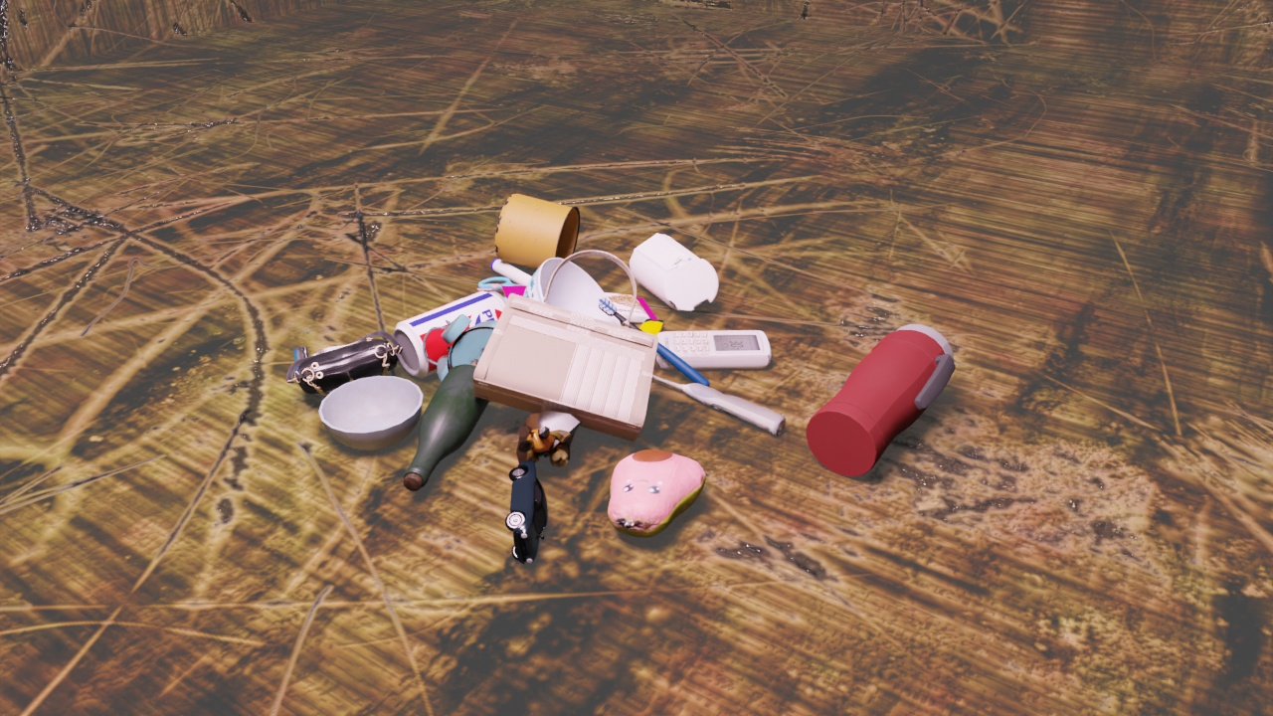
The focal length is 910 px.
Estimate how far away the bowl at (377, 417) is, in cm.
96.8
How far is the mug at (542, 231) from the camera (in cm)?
129.3
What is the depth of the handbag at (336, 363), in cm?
101.8
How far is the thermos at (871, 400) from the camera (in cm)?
95.0
